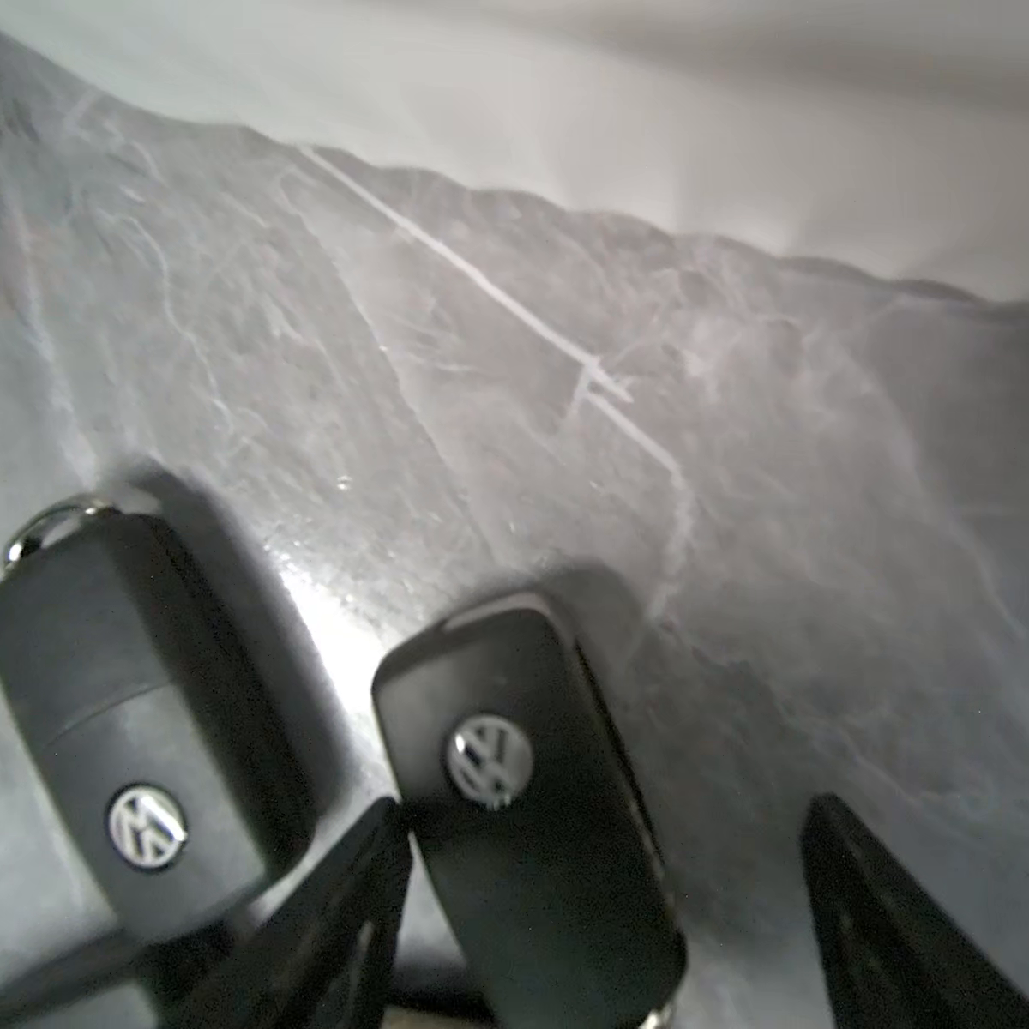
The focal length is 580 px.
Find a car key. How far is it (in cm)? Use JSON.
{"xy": [502, 744], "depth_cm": 8.6}
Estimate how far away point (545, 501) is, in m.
0.099
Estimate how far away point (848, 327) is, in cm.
9.2
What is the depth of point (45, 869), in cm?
11.3
